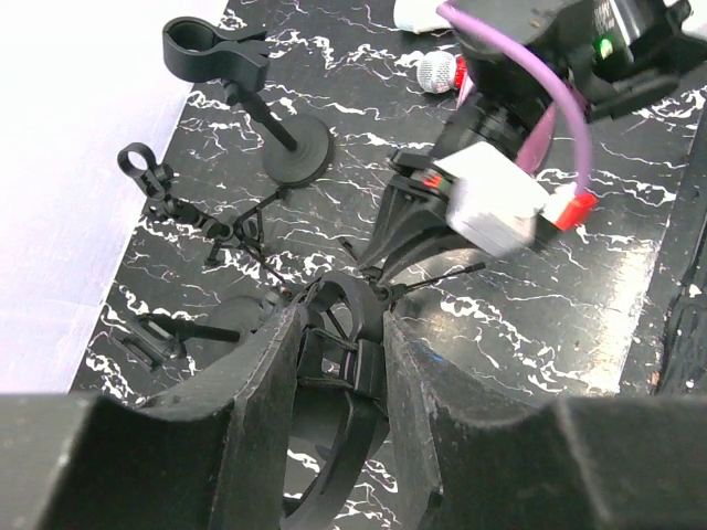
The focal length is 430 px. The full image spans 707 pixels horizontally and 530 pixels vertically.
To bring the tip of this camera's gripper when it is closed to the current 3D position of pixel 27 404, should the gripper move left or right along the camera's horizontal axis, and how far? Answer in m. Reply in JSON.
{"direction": "left", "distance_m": 0.023}

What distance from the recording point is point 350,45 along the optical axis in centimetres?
63.7

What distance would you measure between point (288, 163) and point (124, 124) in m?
0.258

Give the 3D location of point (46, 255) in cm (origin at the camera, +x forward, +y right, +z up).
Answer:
(59.3, -41.3, 1.8)

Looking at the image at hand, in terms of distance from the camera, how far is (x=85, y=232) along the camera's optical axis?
24.93 inches

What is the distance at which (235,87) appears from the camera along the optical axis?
44.8cm

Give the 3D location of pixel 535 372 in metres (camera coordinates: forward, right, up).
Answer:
(0.481, 0.212, -0.116)

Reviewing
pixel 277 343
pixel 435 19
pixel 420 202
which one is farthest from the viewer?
pixel 435 19

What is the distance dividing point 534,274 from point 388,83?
1.076 ft

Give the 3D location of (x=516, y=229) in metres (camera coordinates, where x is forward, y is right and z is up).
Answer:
(0.237, 0.094, 0.022)

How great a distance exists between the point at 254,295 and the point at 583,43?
0.477 m

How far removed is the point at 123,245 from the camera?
0.695 metres

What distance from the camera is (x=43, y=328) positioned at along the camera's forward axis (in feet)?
2.029

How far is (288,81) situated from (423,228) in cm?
45.5

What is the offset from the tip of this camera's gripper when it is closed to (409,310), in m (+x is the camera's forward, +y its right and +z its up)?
(0.389, 0.081, -0.034)

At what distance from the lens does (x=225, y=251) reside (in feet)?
2.093

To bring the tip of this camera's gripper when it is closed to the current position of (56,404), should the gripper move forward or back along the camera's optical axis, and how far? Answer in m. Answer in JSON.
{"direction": "back", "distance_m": 0.115}

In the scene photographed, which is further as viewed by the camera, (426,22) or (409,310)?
(426,22)

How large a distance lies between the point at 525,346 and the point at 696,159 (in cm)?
27.8

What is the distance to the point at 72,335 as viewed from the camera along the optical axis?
66.1 centimetres

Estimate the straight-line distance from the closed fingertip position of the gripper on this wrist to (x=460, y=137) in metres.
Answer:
0.208

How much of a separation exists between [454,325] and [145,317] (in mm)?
339

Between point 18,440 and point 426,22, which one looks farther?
point 426,22

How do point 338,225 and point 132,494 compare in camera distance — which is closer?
point 132,494

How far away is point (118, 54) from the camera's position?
1.963 ft

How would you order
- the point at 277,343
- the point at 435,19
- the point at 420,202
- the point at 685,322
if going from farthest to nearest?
the point at 435,19
the point at 685,322
the point at 420,202
the point at 277,343

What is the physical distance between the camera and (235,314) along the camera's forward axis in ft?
1.956
